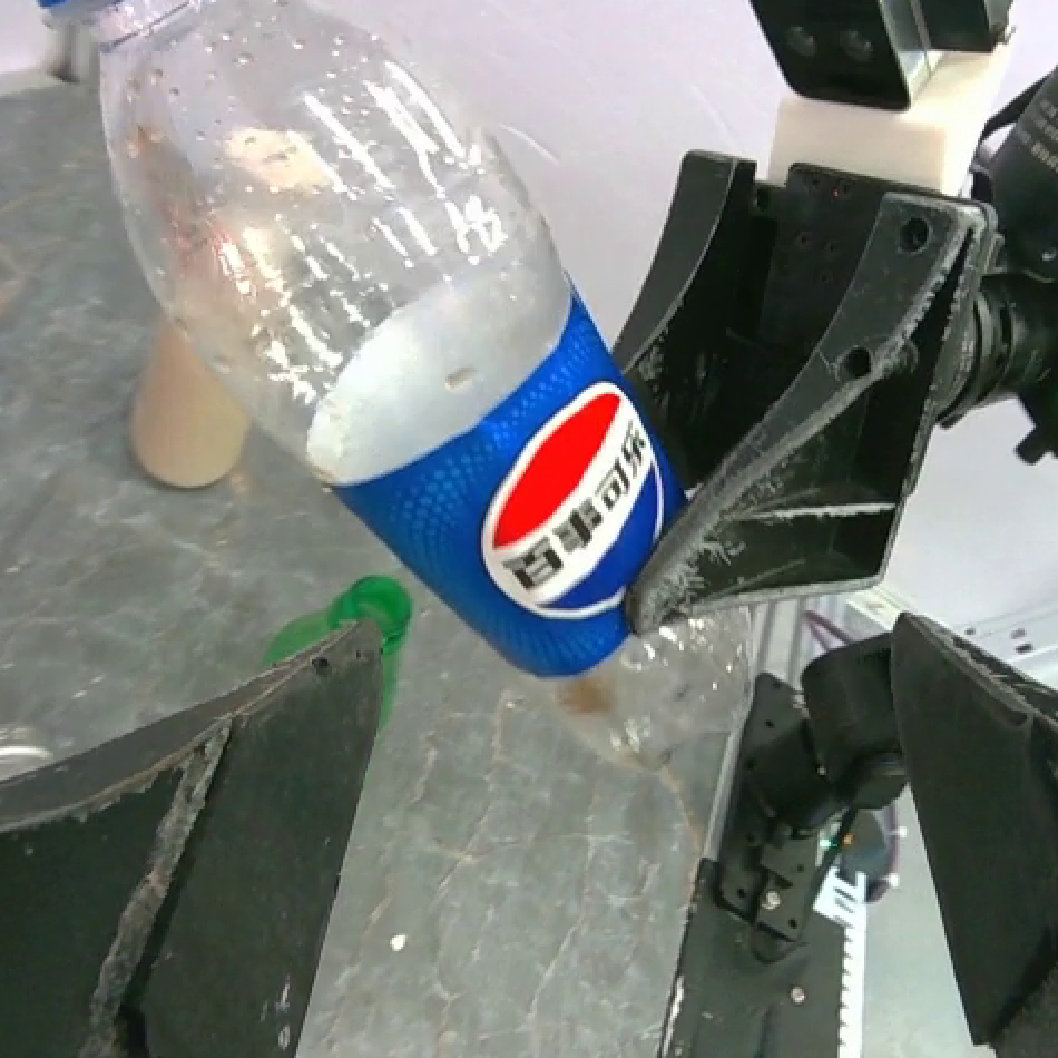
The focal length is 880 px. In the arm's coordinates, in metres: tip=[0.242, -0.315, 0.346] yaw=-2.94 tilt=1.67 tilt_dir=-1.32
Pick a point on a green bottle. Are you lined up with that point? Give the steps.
Green bottle: at (377, 600)
Spot straight below the gripper: below the image
Offset right in the image ≈ -0.022 m
Offset up in the image ≈ 0.138 m
Image right, in the arm's axes = (cos(yaw), sin(yaw)) = (cos(-2.94), sin(-2.94)) = (-0.980, -0.200)
Image up, in the arm's axes = (-sin(yaw), cos(yaw)) = (0.200, -0.980)
Move = offset right × image right + offset up × image up = -0.022 × (-0.980, -0.200) + 0.138 × (0.200, -0.980) = (0.049, -0.131) m
Goal = tip + move = (0.242, -0.315) + (0.049, -0.131) = (0.291, -0.446) m
Length of the move = √(0.049² + (-0.131)²) = 0.140 m
Lined up (within 0.02 m)? 0.140 ≥ 0.02, so no
